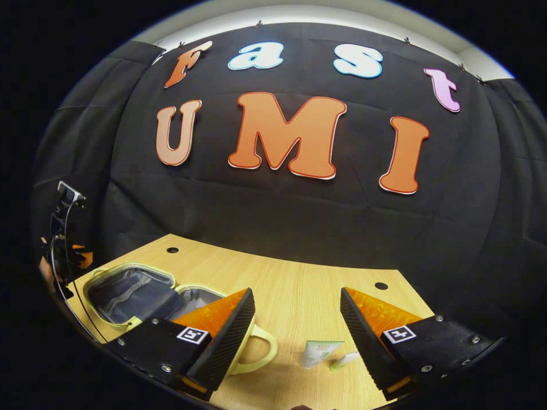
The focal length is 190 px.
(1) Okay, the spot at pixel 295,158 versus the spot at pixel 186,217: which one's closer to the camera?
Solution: The spot at pixel 295,158.
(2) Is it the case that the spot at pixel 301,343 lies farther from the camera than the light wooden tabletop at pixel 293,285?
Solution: No.
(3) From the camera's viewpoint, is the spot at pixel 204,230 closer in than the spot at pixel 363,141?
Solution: No.
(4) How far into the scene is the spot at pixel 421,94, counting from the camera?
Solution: 37.7 cm.
